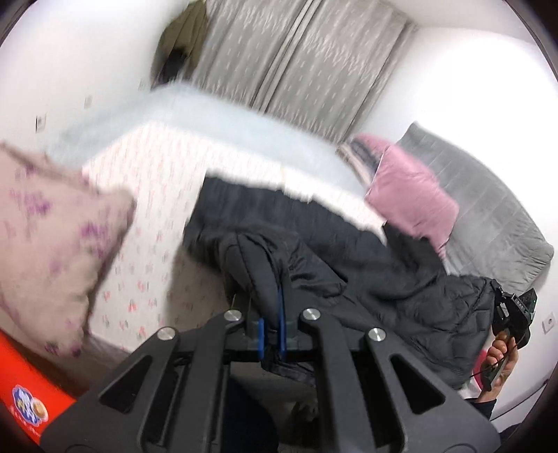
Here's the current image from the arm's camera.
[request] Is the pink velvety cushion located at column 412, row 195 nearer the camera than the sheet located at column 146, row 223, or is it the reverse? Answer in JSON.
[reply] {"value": "sheet"}
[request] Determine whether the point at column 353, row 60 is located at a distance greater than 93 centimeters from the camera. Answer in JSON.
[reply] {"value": true}
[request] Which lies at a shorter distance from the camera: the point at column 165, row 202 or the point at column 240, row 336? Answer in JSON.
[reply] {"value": "point at column 240, row 336"}
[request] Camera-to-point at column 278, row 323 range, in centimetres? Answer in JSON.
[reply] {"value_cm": 8.3}
